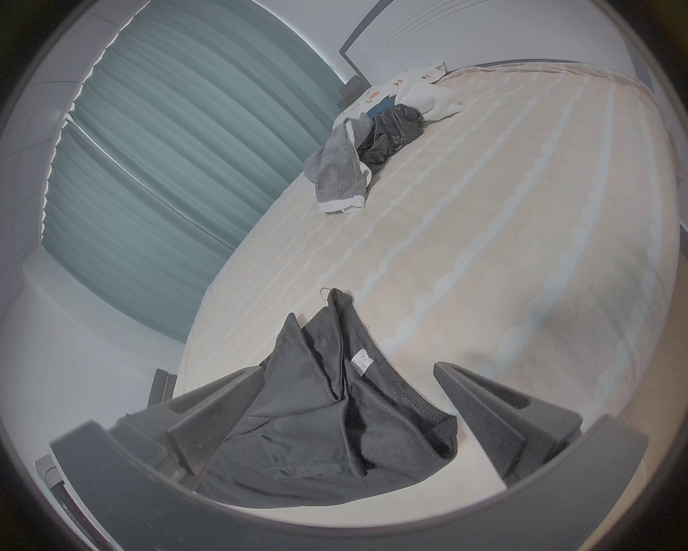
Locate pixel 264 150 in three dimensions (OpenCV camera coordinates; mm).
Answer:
(-616, -975, 1214)

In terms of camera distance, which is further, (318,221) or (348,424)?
(318,221)

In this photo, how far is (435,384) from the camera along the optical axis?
0.118 meters

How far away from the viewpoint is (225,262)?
160.3 centimetres

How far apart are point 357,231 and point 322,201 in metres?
0.150

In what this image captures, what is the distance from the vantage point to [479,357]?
0.351ft

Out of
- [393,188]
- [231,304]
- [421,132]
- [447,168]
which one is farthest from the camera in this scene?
[231,304]

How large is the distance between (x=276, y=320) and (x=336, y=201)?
0.836 ft

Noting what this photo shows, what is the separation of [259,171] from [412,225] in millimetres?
1525

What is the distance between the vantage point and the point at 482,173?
18.1cm

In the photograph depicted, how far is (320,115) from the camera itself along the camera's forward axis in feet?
3.905

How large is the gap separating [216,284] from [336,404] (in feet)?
4.286

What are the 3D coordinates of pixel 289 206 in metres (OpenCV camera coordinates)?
(-0.227, -0.291, 0.738)

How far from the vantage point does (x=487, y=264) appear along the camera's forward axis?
135 millimetres

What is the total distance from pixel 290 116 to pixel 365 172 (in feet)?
4.517

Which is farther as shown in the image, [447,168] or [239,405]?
[447,168]

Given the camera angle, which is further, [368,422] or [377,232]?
[377,232]

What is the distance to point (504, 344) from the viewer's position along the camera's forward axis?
0.324 ft

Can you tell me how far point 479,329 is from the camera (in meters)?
0.117

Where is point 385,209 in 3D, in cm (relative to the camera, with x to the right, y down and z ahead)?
(6.4, -10.3, 27.5)

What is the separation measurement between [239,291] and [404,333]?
1.941 ft

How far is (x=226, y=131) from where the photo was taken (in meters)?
1.026

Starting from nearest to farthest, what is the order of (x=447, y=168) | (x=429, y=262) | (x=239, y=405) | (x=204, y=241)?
1. (x=239, y=405)
2. (x=429, y=262)
3. (x=447, y=168)
4. (x=204, y=241)
